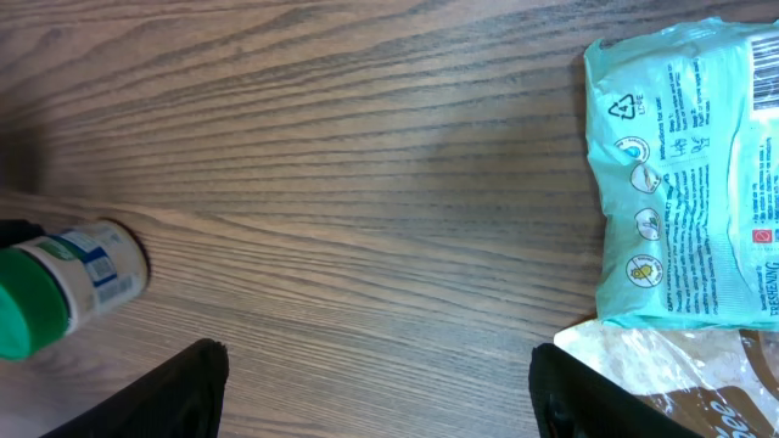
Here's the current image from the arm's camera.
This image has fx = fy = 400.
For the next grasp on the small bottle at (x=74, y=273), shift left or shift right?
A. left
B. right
A
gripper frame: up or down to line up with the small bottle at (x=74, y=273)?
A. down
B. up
A
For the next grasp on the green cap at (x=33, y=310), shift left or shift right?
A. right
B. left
B
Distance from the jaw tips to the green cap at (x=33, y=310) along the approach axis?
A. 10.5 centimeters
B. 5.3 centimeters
A
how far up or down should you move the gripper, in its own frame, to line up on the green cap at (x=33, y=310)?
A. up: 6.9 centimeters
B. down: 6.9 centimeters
B
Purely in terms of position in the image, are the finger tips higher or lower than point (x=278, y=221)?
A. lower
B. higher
A
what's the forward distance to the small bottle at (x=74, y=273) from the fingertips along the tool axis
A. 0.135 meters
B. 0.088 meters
A
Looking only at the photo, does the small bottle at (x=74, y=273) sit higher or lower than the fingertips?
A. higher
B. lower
A
